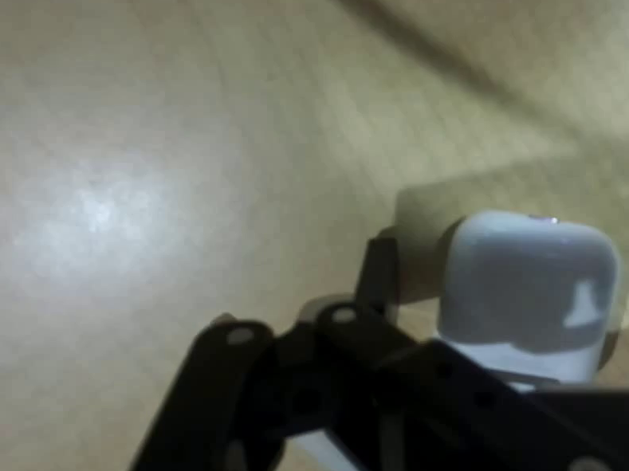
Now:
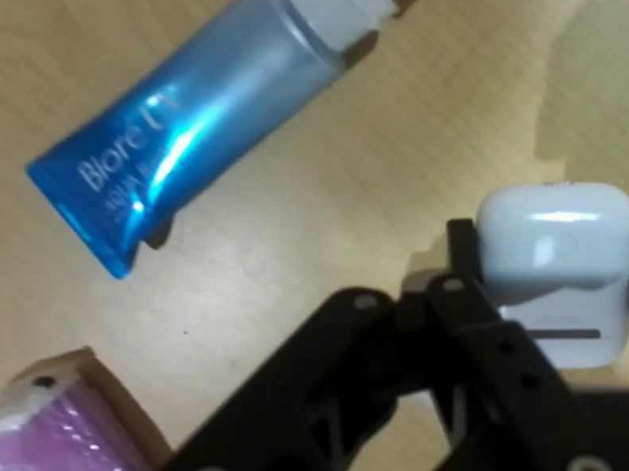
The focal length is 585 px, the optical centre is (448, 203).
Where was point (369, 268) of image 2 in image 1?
[185, 155]
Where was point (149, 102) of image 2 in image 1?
out of view
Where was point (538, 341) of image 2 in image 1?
moved
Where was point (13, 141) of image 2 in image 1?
out of view
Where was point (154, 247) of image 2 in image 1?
out of view
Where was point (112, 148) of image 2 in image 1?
out of view
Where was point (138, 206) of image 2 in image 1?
out of view
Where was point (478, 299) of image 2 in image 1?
on the gripper
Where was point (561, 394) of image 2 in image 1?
on the gripper
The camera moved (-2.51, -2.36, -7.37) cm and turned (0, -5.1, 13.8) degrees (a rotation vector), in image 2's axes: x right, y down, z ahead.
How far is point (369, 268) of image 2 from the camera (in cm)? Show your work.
Same point in image 1: (185, 155)
Lens distortion: small
Without the rotation = (185, 155) rotated by (0, 5.1, -13.8) degrees = (241, 212)
Shift in x = 241 - 369 = -128 px
Pixels from centre = 241 - 448 = -207 px
Depth = (focal length * move right - pixels from centre * move ahead) / shift = (585 * (-2.51) - (-207) * (-7.37)) / (-128) = (-1468.35 - 1525.59) / (-128) = -2993.94 / (-128) = 23.4 cm
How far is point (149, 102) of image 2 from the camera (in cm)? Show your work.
Same point in image 1: out of view, so can't triangulate
Depth ~ 20.2 cm
